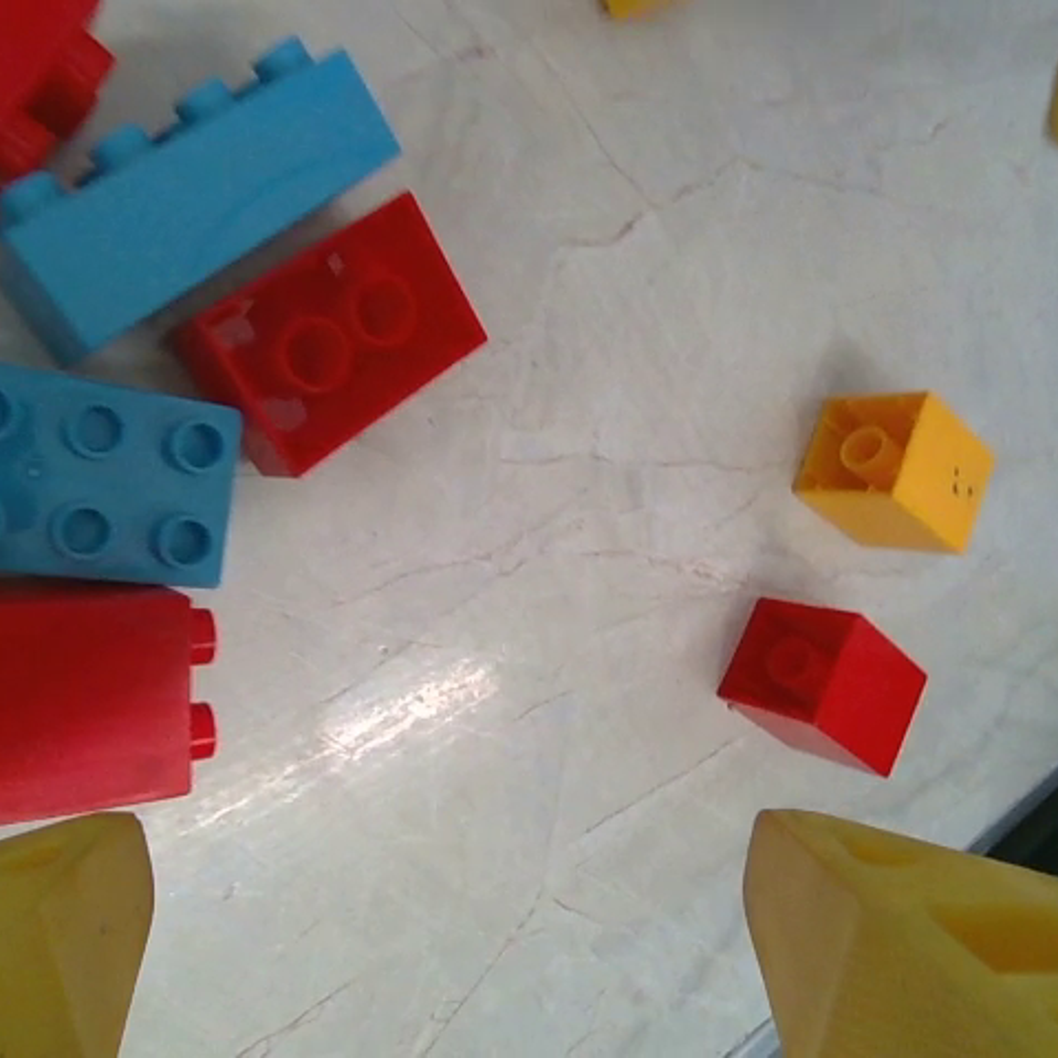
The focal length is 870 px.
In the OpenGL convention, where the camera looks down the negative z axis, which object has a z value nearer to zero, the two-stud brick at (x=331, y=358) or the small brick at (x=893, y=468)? the two-stud brick
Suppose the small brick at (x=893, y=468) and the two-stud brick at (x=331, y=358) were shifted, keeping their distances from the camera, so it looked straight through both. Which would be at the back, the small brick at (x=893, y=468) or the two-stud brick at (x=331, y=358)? the small brick
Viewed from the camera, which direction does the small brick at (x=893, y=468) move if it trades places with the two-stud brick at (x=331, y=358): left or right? left
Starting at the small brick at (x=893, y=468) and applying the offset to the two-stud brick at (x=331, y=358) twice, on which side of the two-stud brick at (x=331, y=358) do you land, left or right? left
